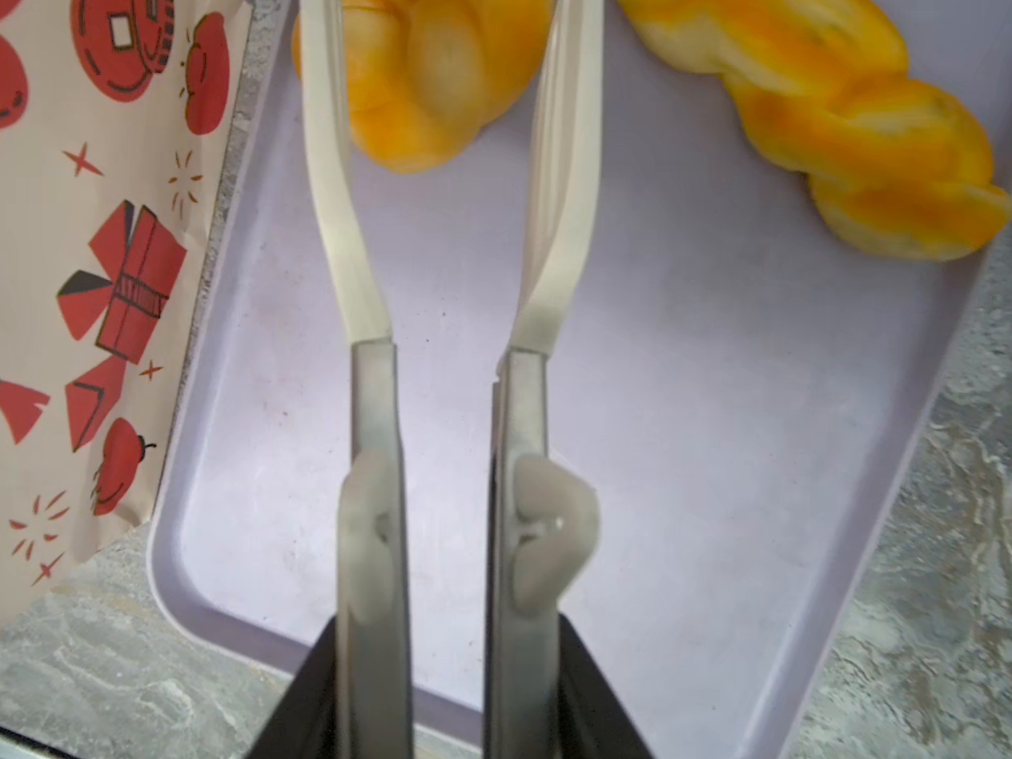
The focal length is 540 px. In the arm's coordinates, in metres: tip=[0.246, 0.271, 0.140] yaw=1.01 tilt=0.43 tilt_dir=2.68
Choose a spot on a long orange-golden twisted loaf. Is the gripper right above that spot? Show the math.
Long orange-golden twisted loaf: at (791, 60)
Where the gripper would land: (482, 651)
Error right in the picture: about 0.100 m
Error up in the picture: about 0.134 m
Picture right, in the arm's axes = (cos(yaw), sin(yaw)) = (cos(1.01), sin(1.01)) = (0.532, 0.847)
Picture up, in the arm's axes = (-sin(yaw), cos(yaw)) = (-0.847, 0.532)
Move = error right * picture right + error up * picture up = 0.100 * (0.532, 0.847) + 0.134 * (-0.847, 0.532) = (-0.060, 0.156) m
Goal = tip + move = (0.246, 0.271) + (-0.060, 0.156) = (0.186, 0.427) m
Distance to move = sqrt((-0.060)^2 + 0.156^2) = 0.167 m
Lined up (within 0.02 m)? 0.167 >= 0.02, so no
